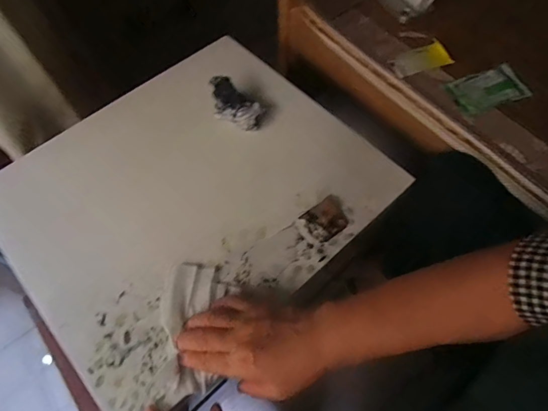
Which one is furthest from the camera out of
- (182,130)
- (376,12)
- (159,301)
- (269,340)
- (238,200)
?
(376,12)

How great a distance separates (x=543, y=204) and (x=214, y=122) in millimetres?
462

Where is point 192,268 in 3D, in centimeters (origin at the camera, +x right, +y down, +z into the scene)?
(-9.4, 7.3, 45.3)

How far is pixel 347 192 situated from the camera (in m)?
0.506

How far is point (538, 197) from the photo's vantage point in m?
0.526

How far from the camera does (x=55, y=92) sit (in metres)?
0.567

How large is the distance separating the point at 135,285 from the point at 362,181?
1.004 ft

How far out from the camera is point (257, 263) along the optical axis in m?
0.460

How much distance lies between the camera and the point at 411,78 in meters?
0.588

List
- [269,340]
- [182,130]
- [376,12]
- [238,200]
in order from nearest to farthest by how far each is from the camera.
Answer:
1. [269,340]
2. [238,200]
3. [182,130]
4. [376,12]

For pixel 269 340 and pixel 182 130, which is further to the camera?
pixel 182 130

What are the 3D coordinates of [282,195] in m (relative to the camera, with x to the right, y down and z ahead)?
(0.011, -0.013, 0.511)

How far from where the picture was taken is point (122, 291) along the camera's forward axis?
0.445 metres

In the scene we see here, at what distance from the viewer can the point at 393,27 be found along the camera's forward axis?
0.644 meters

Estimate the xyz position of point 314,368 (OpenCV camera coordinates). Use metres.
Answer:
(0.036, 0.146, 0.353)

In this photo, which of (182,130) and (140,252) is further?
(182,130)

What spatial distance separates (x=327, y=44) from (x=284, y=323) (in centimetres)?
51.4

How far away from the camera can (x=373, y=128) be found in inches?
27.73

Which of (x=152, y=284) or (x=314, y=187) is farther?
(x=314, y=187)

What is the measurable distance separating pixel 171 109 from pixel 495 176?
1.576 feet

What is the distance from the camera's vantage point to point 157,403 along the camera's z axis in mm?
390

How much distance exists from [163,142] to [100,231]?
0.153 m

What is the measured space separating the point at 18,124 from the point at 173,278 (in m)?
0.335
